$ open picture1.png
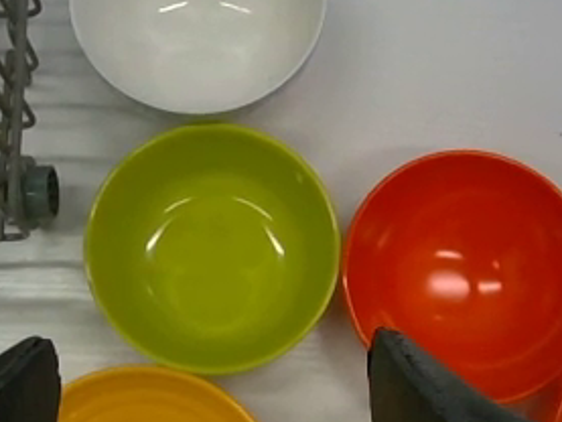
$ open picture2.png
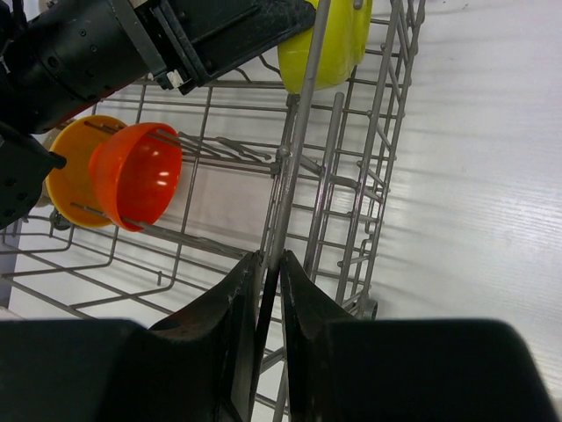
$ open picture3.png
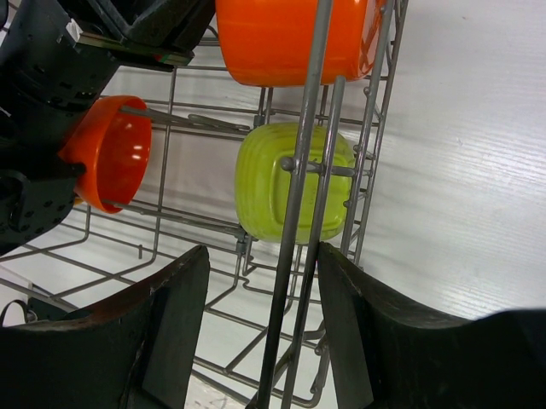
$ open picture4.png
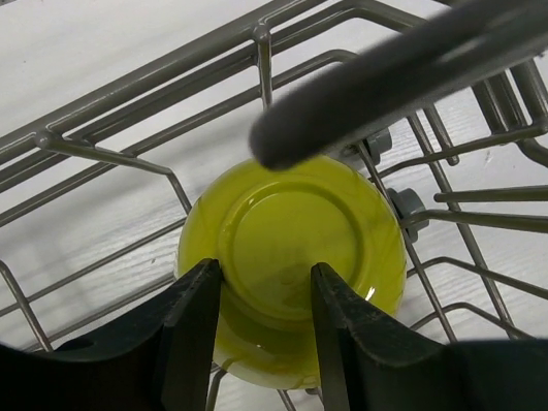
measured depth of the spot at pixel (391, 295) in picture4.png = 15 cm
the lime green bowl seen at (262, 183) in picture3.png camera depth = 24 cm
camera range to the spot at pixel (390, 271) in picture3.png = 33 cm
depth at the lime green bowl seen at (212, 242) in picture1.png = 40 cm
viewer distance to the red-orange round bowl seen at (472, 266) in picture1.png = 39 cm
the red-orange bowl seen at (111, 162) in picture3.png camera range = 33 cm
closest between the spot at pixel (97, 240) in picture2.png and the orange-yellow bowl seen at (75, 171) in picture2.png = the orange-yellow bowl seen at (75, 171) in picture2.png
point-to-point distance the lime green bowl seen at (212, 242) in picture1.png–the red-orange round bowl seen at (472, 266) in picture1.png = 13 cm
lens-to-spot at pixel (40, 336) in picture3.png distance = 4 cm
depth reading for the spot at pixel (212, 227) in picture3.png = 37 cm
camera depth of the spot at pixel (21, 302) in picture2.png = 58 cm
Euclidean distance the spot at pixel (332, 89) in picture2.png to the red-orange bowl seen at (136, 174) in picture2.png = 22 cm
